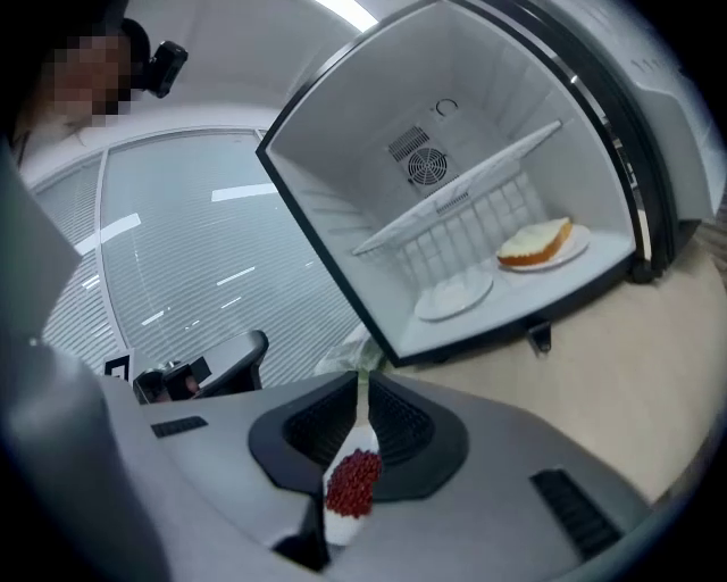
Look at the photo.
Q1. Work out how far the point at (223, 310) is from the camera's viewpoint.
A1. 578 mm.

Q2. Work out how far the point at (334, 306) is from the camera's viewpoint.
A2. 937 mm.

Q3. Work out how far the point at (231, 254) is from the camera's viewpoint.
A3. 666 mm.

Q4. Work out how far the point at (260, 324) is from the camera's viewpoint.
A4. 662 mm.

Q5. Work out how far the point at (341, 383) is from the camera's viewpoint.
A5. 88 mm.

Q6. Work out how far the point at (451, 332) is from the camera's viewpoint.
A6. 225 mm.

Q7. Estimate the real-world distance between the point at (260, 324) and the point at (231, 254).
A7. Around 354 mm, point to point.

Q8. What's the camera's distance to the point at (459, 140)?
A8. Around 265 mm.

